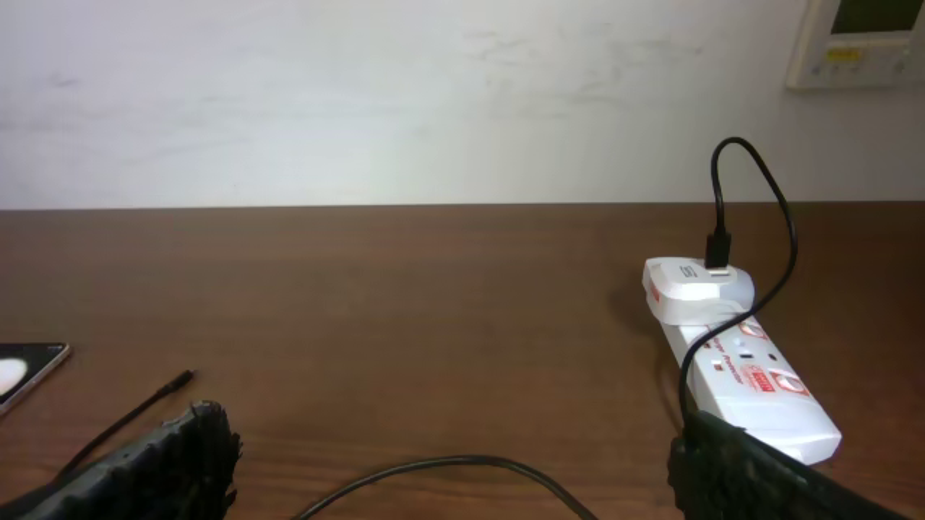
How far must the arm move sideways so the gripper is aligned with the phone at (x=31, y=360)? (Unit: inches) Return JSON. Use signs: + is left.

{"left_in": 13.7}

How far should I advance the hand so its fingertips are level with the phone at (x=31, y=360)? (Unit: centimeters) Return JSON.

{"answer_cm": 23.3}

